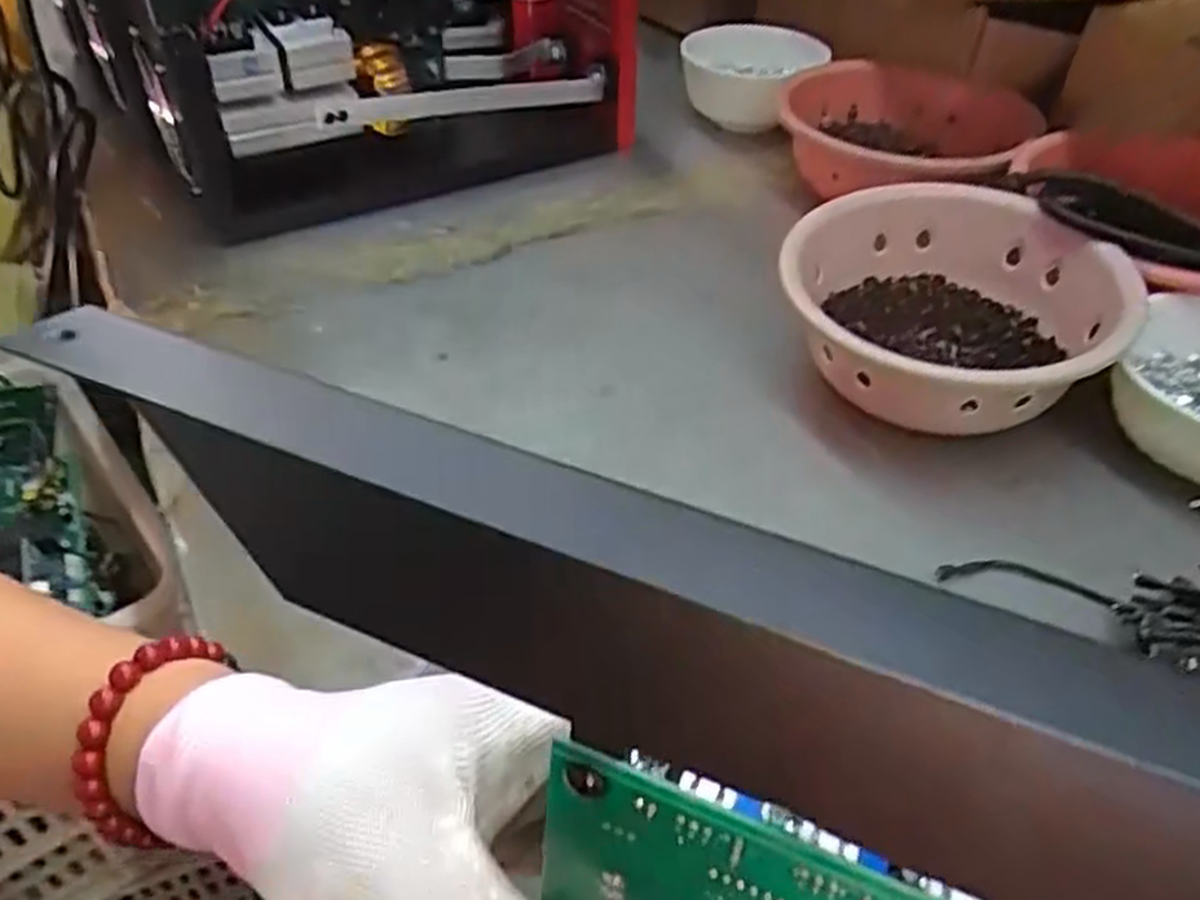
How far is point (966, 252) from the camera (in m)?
0.484
